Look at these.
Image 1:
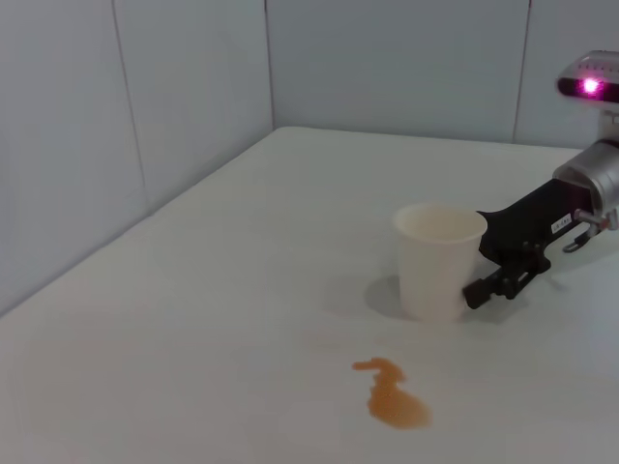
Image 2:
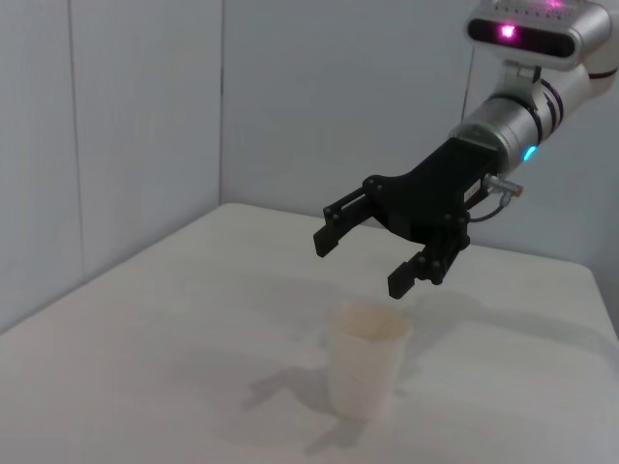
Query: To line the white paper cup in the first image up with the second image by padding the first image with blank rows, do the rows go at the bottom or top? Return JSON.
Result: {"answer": "top"}
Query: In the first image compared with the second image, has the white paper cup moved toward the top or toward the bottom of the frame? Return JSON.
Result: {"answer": "toward the top"}
